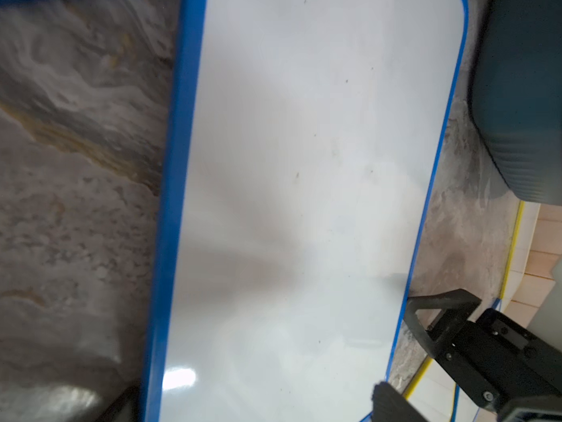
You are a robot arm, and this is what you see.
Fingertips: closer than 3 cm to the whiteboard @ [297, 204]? no
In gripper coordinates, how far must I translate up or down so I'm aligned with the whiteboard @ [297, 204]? up 4.8 cm
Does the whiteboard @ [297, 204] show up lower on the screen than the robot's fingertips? no
